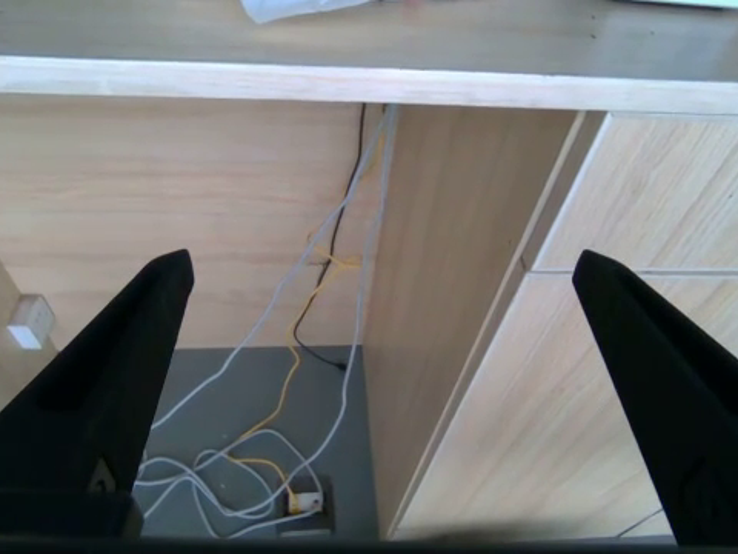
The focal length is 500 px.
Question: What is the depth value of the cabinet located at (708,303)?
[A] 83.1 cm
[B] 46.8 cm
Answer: B

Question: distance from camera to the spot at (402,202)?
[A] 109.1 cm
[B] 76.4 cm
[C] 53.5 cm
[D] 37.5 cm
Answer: B

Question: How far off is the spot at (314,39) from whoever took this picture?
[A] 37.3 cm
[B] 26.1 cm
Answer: B

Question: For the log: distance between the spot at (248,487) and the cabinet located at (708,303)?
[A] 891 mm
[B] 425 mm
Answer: A

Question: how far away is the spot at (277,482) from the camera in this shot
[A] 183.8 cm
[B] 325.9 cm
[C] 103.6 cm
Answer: C

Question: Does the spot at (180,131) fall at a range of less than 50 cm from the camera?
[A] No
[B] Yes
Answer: A

